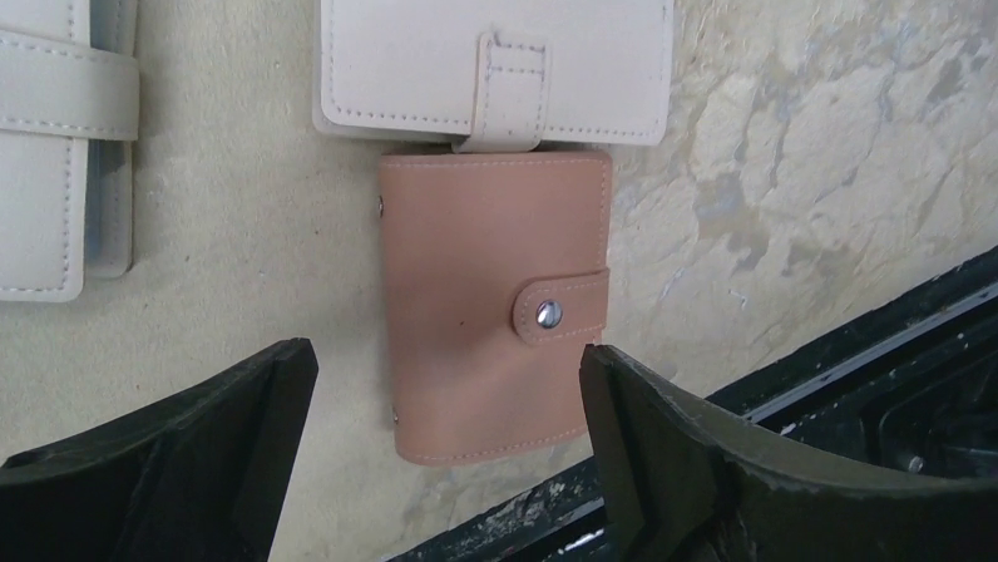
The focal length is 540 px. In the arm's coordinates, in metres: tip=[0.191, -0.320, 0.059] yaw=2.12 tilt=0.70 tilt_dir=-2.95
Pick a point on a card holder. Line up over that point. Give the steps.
Card holder: at (487, 299)
Where the gripper would land: (427, 325)
Offset right in the image ~ 0.020 m
Offset up in the image ~ 0.008 m
Image right, in the arm's axes = (cos(yaw), sin(yaw)) = (cos(2.12), sin(2.12)) = (-0.522, 0.853)
Image up, in the arm's axes = (-sin(yaw), cos(yaw)) = (-0.853, -0.522)
Move = offset right * image right + offset up * image up = 0.020 * (-0.522, 0.853) + 0.008 * (-0.853, -0.522) = (-0.017, 0.013) m
Goal = tip + move = (0.191, -0.320) + (-0.017, 0.013) = (0.174, -0.307) m
Length of the move = sqrt((-0.017)**2 + 0.013**2) = 0.021 m
Already lined up (within 0.02 m)? 0.021 >= 0.02, so no
